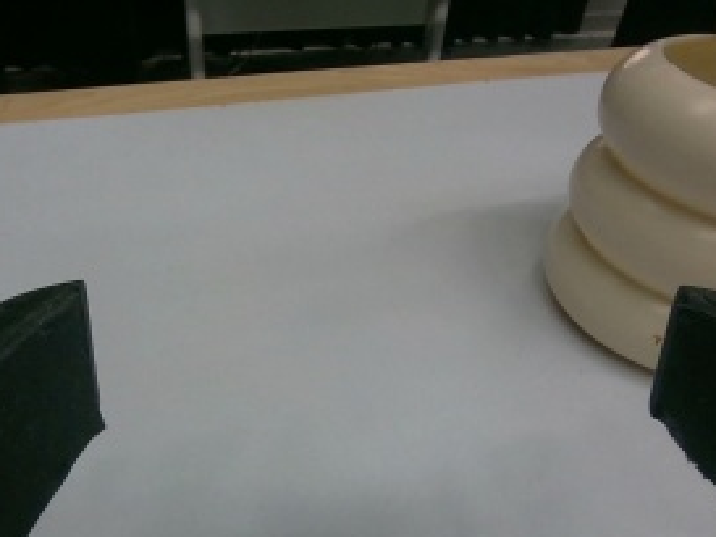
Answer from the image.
Input: I need to know which of the spot at pixel (203, 155) and the spot at pixel (473, 323) is farther from the camera.
Output: The spot at pixel (203, 155).
Input: Estimate depth: the spot at pixel (363, 24). Answer in m. Roughly is fine.
Output: 1.77m.
Input: Report the depth value at the spot at pixel (578, 470). Answer in m. Roughly is fine.
Output: 0.18m.
